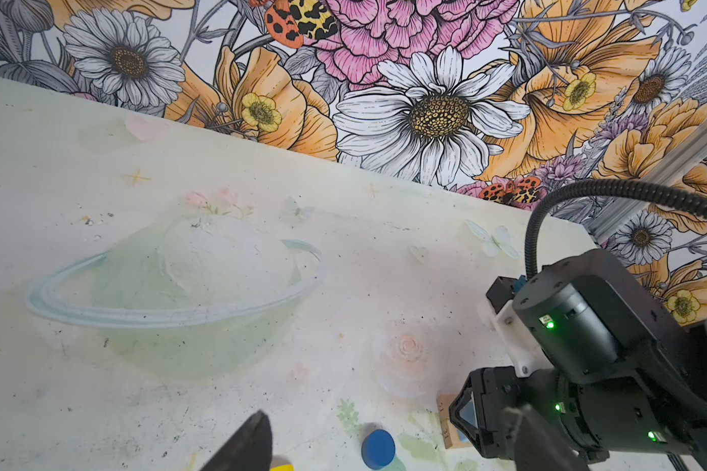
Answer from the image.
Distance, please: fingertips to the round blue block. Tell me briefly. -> roughly 270 millimetres
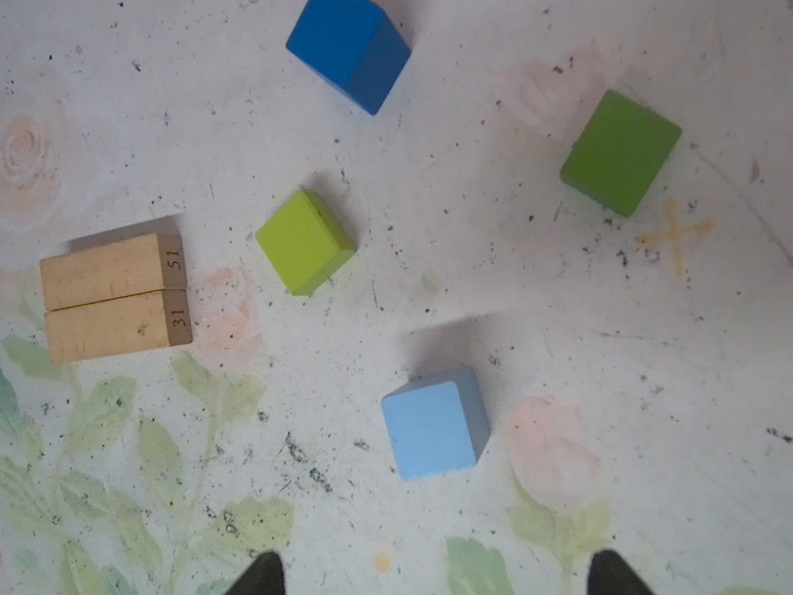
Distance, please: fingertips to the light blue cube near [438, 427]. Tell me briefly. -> roughly 73 millimetres
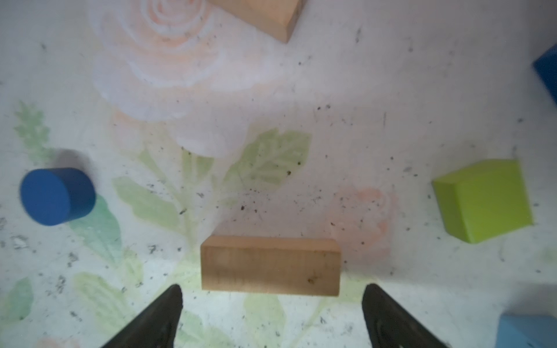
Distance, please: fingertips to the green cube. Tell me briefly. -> roughly 109 millimetres
